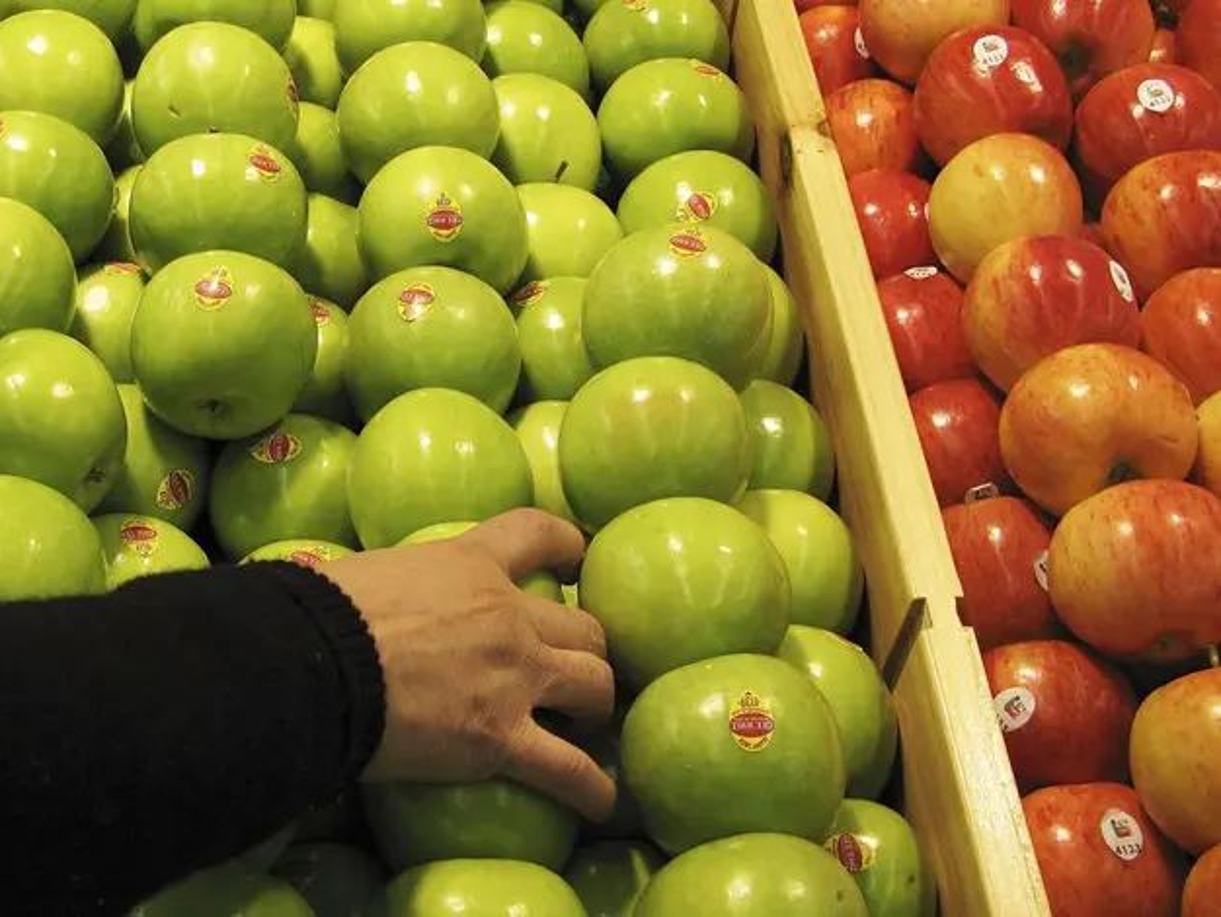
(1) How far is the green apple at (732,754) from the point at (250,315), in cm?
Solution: About 22.2 cm
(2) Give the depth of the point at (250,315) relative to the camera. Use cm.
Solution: About 88.8 cm
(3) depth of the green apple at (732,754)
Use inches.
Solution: About 31.1 in
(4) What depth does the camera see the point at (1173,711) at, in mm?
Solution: About 981 mm
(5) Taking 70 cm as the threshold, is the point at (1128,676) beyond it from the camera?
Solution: Yes
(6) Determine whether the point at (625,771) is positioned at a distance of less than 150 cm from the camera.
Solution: Yes
